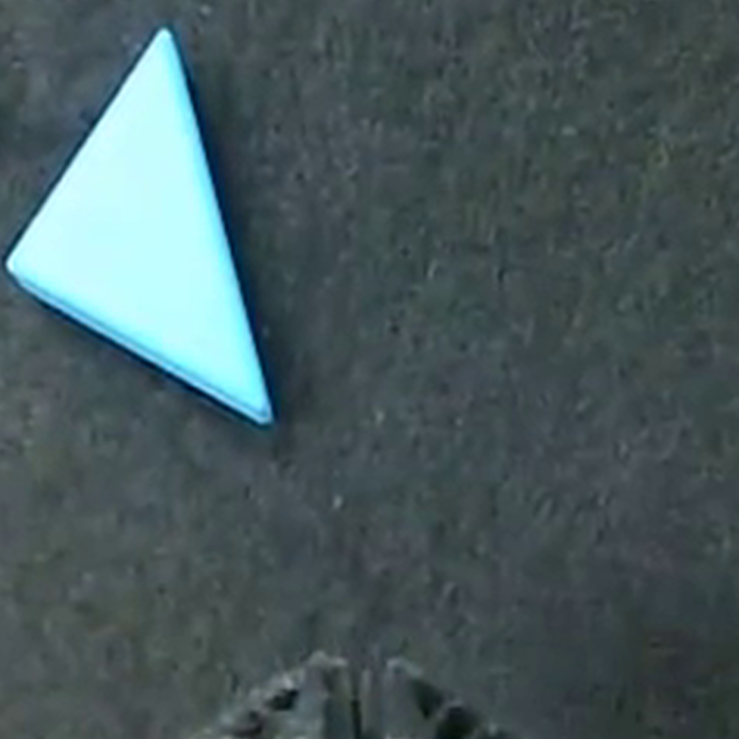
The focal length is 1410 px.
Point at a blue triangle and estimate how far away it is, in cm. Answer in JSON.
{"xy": [123, 247], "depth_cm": 16.0}
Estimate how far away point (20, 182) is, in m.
0.169
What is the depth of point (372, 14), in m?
0.175
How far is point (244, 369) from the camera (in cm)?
15.9
